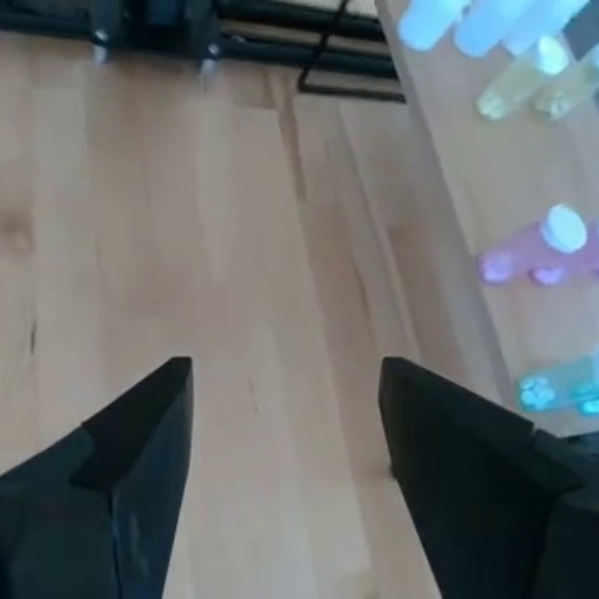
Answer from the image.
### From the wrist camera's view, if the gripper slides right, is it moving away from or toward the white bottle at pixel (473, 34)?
toward

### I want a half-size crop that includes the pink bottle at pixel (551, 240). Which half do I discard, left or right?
left

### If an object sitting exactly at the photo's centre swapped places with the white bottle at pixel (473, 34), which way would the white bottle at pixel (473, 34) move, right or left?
left

